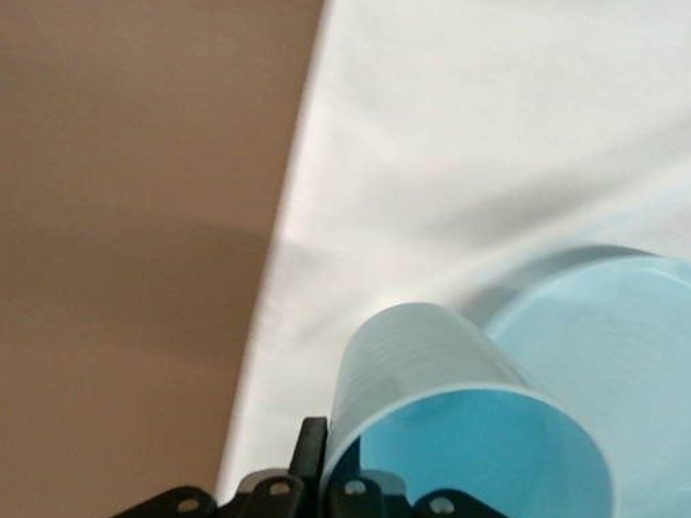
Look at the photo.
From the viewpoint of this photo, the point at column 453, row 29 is 25 cm away.
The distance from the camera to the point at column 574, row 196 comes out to 27 cm.
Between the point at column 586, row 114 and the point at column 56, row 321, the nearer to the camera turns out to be the point at column 586, row 114.
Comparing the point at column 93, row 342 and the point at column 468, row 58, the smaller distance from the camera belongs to the point at column 468, row 58.
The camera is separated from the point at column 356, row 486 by 12 cm.
